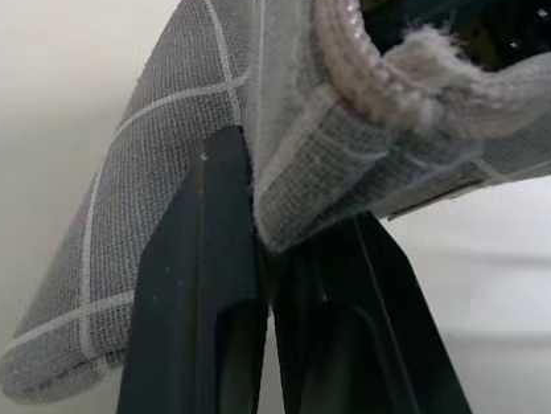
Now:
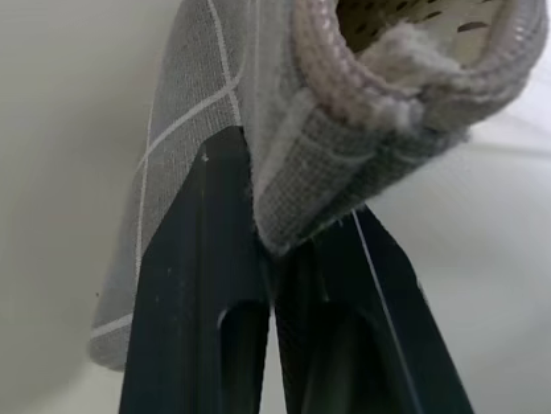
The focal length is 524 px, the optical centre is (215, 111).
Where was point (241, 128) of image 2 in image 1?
on the gripper
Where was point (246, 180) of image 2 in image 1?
on the gripper
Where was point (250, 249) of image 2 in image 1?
on the gripper
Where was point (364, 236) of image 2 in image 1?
on the gripper
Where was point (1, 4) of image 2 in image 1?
out of view
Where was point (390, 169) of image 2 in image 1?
on the gripper
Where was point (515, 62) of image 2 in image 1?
on the gripper
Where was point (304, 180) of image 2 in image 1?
on the gripper
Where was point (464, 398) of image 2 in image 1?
on the gripper
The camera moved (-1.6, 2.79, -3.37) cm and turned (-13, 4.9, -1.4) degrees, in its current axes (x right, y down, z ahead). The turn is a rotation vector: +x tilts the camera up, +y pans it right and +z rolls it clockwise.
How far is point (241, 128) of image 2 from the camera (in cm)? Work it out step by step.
In image 1: it moves with the camera, so can't triangulate
Depth by eye ≈ 8.9 cm
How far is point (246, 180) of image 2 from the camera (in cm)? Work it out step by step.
In image 1: it moves with the camera, so can't triangulate
Depth by eye ≈ 7.1 cm
